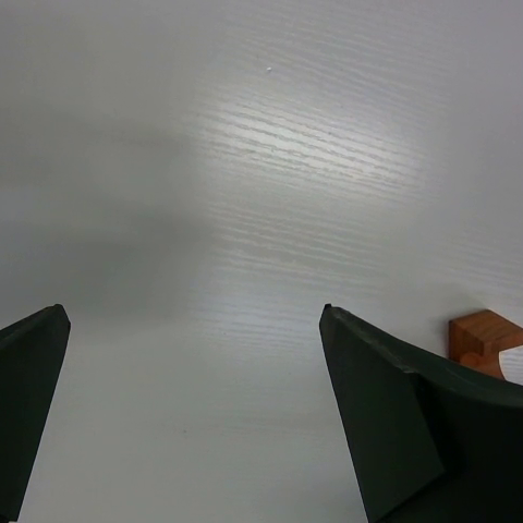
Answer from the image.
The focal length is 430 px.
Q1. For the reddish-brown block at [484, 332], what's the left/right correction for the gripper?
a) 171 mm to the left b) 171 mm to the right
A1. b

Q2. Could you estimate how far the reddish-brown block at [484, 332] is from the camera?
a) 556 mm b) 254 mm c) 53 mm d) 116 mm
A2. b

